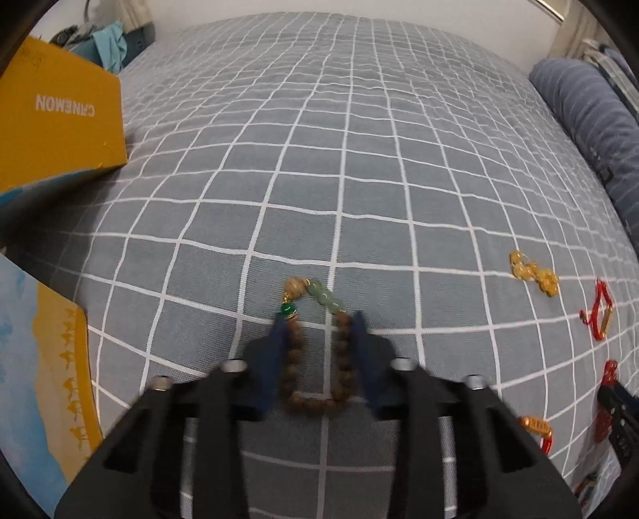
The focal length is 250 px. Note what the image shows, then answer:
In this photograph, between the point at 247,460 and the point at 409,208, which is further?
the point at 409,208

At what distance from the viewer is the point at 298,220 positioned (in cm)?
15.2

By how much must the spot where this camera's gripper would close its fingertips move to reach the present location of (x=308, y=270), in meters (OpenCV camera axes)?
(-0.005, -0.030, 0.005)

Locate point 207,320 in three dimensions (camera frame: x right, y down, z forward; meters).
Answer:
(-0.058, 0.031, 0.118)

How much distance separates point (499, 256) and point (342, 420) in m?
0.149

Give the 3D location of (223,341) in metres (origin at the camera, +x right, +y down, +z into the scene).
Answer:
(-0.047, 0.041, 0.113)

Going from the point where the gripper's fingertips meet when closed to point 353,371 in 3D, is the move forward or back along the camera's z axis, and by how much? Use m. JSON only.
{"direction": "back", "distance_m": 0.023}

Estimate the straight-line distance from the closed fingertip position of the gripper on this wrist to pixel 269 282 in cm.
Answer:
3.5

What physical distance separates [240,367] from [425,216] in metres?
0.146

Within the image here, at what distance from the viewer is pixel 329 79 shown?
0.946 feet

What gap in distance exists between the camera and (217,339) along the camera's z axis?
11.4 centimetres

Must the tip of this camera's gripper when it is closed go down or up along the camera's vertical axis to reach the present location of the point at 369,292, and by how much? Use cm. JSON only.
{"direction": "up", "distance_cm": 1.9}

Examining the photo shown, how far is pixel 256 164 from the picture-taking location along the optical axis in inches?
7.04

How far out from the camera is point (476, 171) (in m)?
0.192

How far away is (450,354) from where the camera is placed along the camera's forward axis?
0.110m

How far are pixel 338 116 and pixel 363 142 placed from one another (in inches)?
2.15

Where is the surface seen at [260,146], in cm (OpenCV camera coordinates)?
(-4.9, -9.9, 19.2)

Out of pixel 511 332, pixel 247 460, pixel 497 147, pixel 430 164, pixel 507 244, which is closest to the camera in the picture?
pixel 247 460

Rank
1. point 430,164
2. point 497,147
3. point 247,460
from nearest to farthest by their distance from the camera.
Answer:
point 247,460 → point 430,164 → point 497,147

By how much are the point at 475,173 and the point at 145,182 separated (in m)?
0.307

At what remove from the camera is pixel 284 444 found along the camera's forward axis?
0.090 metres

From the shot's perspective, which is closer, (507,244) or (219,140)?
(507,244)

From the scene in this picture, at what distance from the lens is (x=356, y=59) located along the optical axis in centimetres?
34.6

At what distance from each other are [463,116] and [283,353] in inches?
14.53

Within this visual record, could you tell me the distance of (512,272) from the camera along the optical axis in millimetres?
135

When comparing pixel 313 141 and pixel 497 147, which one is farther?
pixel 497 147

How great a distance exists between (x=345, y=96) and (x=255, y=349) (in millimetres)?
299
